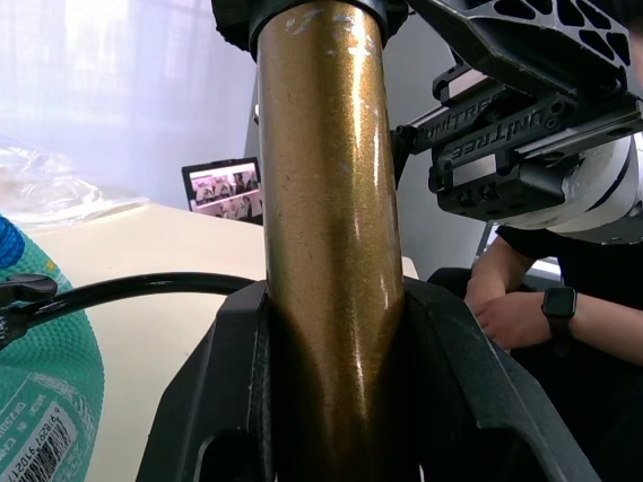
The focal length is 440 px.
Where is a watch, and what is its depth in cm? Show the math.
Position in the image: (561, 299)
Edges: (553, 342), (561, 288)
Apparent span = sqrt((561 - 553)^2 + (342 - 288)^2) = 55 px
Physical span ≈ 8.3 cm
Depth = focal length * physical span / apparent span = 440 * 8.3 / 55 = 66.4 cm
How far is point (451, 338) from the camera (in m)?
0.064
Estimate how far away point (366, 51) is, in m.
0.081
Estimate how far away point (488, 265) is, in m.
0.849
